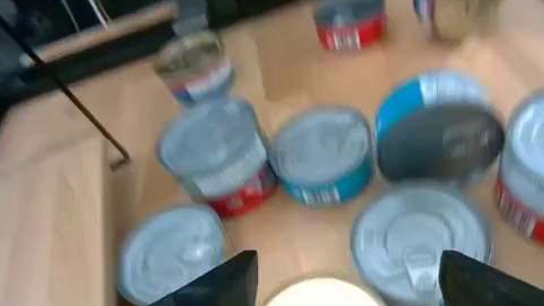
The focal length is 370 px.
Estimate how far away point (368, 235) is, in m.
0.24
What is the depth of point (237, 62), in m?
0.47
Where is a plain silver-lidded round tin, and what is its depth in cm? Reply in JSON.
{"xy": [172, 250], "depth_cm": 27.2}
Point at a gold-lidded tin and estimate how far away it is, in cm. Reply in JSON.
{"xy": [193, 62], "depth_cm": 41.7}
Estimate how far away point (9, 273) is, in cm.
27.7
